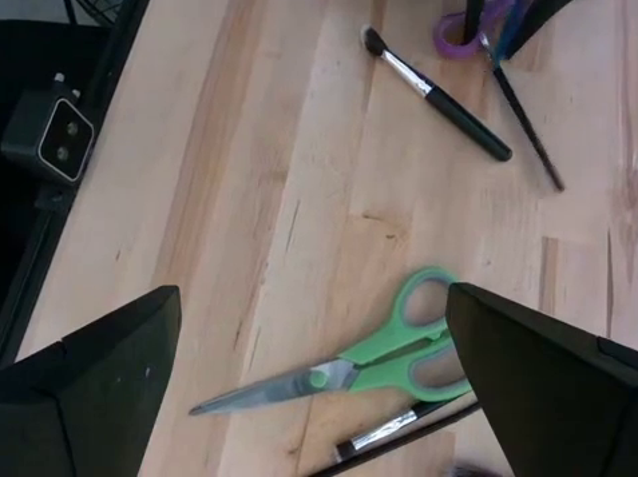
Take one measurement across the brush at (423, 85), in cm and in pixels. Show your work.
Physical span ≈ 14.1 cm
Edges: (361, 32), (509, 159)
Span in the image = sqrt((509 - 361)^2 + (159 - 32)^2) = 195 px
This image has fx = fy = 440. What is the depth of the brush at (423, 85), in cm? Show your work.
Depth = focal length * physical span / span in the image = 440 * 14.1 / 195 = 31.8 cm
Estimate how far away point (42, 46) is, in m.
0.491
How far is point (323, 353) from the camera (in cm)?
27.0
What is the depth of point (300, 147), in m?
0.308
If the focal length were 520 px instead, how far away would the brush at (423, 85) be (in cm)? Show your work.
Depth = focal length * physical span / span in the image = 520 * 14.1 / 195 = 37.6 cm
